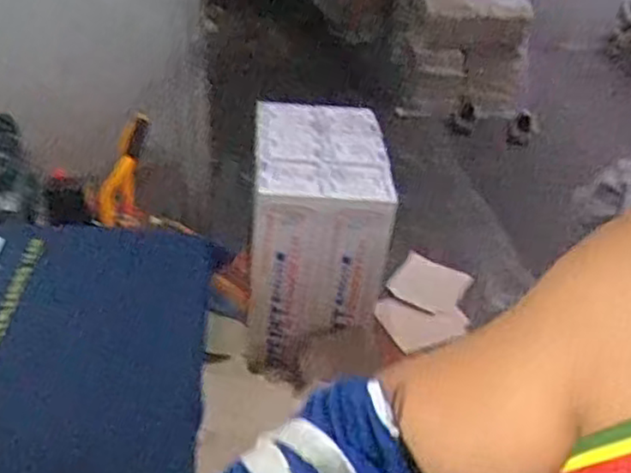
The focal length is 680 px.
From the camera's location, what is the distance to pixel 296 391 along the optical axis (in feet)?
5.946

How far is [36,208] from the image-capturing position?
1348 mm

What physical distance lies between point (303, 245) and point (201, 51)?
0.790 metres

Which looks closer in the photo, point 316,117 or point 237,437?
point 237,437

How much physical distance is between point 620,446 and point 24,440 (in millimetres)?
585

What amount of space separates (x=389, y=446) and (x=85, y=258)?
591 millimetres

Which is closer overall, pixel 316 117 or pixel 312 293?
pixel 312 293

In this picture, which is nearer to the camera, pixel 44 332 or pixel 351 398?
pixel 351 398

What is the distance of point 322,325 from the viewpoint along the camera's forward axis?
1770 mm

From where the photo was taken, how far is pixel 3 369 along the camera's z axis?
695 mm

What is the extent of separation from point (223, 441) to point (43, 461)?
3.557ft

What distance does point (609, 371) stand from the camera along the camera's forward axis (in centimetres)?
23.9

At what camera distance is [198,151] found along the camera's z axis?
8.111 feet

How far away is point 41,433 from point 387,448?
1.461 feet

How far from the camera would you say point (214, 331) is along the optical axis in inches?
73.89

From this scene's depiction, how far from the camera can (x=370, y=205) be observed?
1.575m

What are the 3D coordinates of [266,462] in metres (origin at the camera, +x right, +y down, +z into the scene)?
(-0.025, 0.116, 0.349)

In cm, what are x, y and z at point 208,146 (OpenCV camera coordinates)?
(-38.2, -32.4, 242.2)

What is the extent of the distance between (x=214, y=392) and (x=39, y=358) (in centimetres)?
107.6

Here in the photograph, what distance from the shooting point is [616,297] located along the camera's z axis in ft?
0.796

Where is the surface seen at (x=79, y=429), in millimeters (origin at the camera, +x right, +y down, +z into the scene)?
(-235, 192, 670)

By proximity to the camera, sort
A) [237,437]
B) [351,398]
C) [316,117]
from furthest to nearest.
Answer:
[316,117], [237,437], [351,398]

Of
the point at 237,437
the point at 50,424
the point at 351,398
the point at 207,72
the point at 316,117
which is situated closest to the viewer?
the point at 351,398
